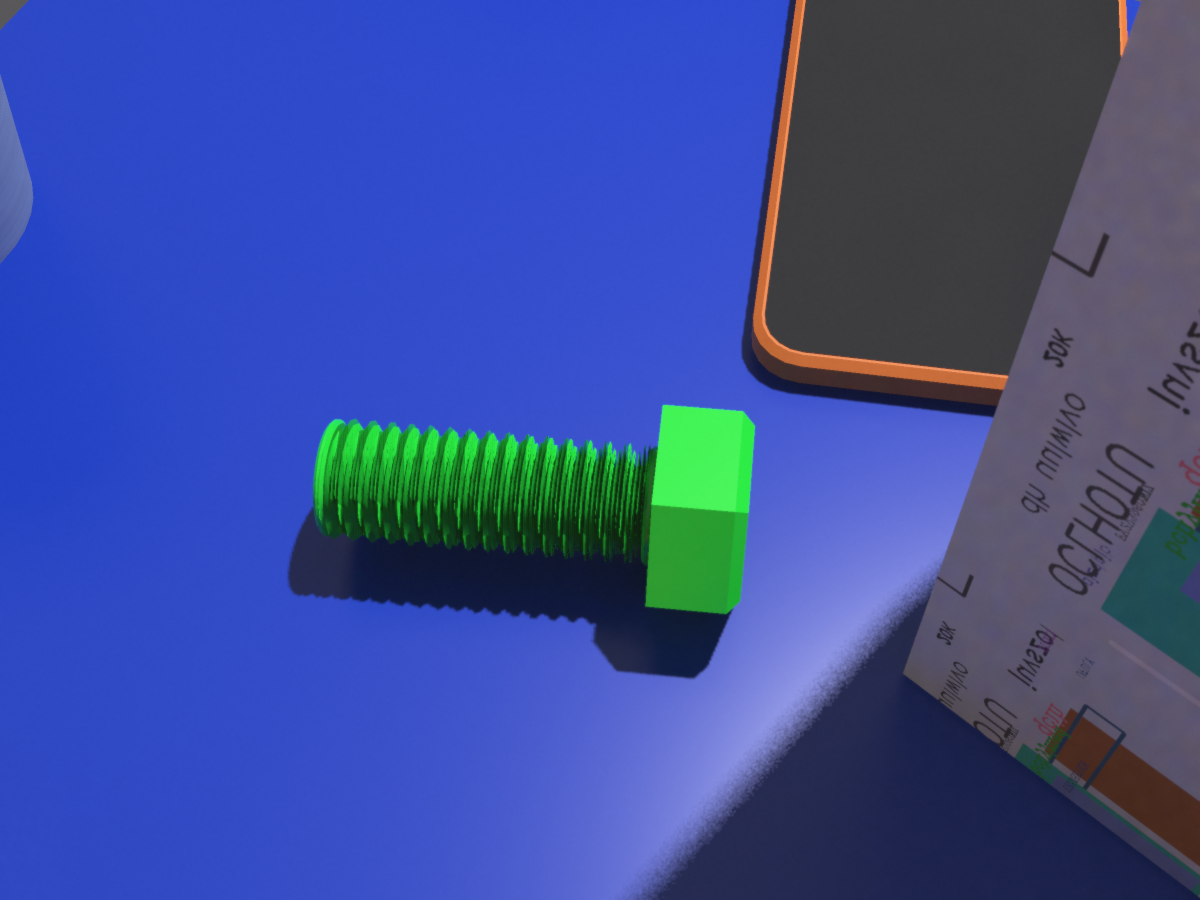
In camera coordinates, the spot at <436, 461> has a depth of 0.233 meters.
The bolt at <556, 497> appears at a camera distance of 0.229 meters.
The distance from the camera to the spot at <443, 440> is 0.234 meters.
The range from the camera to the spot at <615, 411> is 0.265 meters.
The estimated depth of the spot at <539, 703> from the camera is 0.235 meters.
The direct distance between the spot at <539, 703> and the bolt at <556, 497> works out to 0.034 meters.
